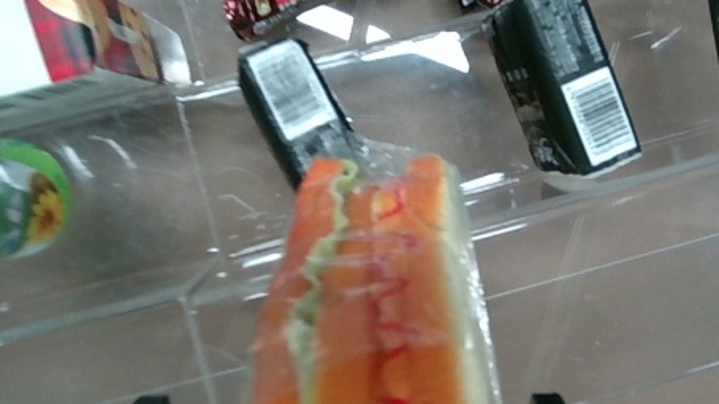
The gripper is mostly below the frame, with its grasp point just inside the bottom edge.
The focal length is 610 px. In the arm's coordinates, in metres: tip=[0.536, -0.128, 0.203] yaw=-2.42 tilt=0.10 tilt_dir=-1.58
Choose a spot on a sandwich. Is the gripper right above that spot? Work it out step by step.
Sandwich: at (380, 349)
Where the gripper would land: (356, 400)
Gap right in the image ≈ 0.006 m
Gap up in the image ≈ 0.023 m
Image right, in the arm's axes = (cos(yaw), sin(yaw)) = (cos(-2.42), sin(-2.42)) = (-0.751, -0.661)
Image up, in the arm's axes = (-sin(yaw), cos(yaw)) = (0.661, -0.751)
Move = gap right × image right + gap up × image up = 0.006 × (-0.751, -0.661) + 0.023 × (0.661, -0.751) = (0.011, -0.021) m
Target = tip + move = (0.536, -0.128) + (0.011, -0.021) = (0.547, -0.149) m
Distance to move = √(0.011² + (-0.021)²) = 0.024 m
Lined up (within 0.02 m)? 0.024 ≥ 0.02, so no
